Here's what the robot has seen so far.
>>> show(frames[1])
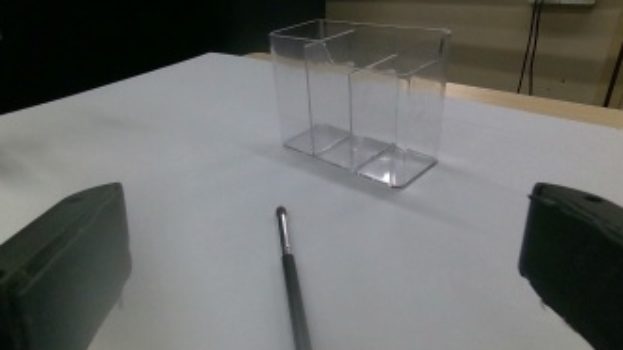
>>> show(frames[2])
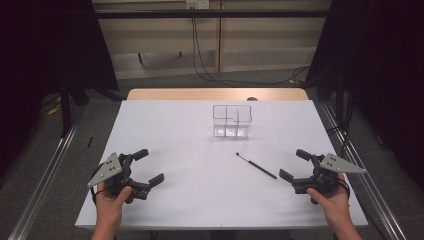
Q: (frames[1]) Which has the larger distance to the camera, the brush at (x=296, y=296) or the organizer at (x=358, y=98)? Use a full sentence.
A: Comparing how far the brush at (x=296, y=296) and the organizer at (x=358, y=98) are from the camera, the farther is the organizer.
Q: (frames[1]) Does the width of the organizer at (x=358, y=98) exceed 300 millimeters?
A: no
